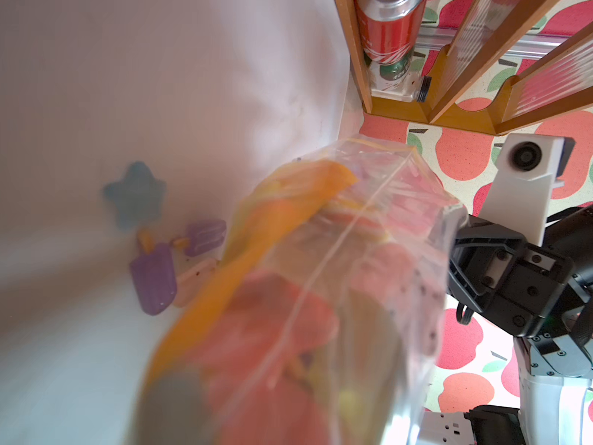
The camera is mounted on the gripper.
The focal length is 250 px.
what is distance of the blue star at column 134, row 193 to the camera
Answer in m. 0.086 m.
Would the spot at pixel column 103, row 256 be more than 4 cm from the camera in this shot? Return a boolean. True
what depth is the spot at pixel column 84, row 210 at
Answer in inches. 2.9 in.
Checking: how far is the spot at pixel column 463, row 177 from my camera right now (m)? 0.619 m.
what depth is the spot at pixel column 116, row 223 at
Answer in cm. 8.4 cm.
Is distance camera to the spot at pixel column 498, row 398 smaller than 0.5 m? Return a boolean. False
